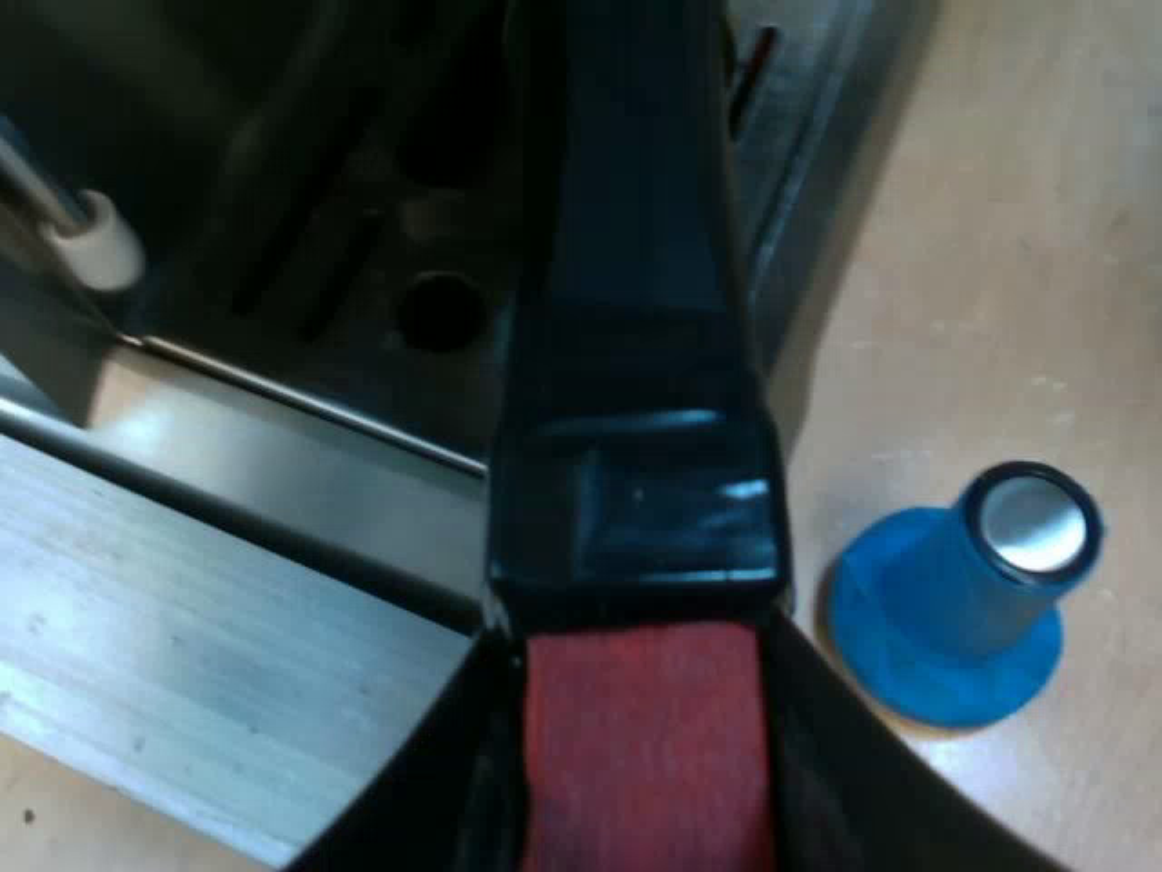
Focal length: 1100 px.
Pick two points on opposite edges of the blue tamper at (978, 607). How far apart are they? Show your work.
Real size ≈ 4.8 cm
Edges: (928, 507), (1026, 704)
Size in pixels = √((1026 - 928)² + (704 - 507)²) = 220 px
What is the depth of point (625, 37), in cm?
11.8
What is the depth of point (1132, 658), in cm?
25.5
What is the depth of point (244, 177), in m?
0.24
